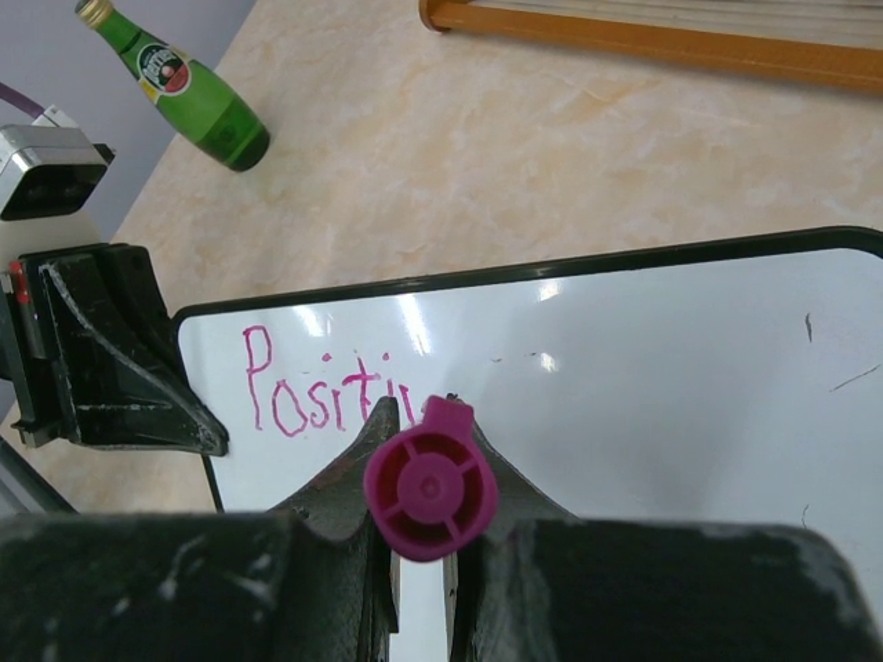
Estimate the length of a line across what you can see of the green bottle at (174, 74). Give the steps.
Physical size ≈ 5.1 cm
Opposite edges: (151, 98), (190, 59)
Size in pixels = sqrt((190 - 151)^2 + (98 - 59)^2) = 55 px
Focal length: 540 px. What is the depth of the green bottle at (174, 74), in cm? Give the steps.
Distance = focal length * physical size / size in pixels = 540 * 5.1 / 55 = 50.1 cm
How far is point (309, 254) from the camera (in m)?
0.470
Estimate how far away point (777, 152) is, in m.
0.307
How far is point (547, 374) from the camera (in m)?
0.183
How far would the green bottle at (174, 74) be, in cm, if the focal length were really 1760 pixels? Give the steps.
Distance = focal length * physical size / size in pixels = 1760 * 5.1 / 55 = 163.2 cm
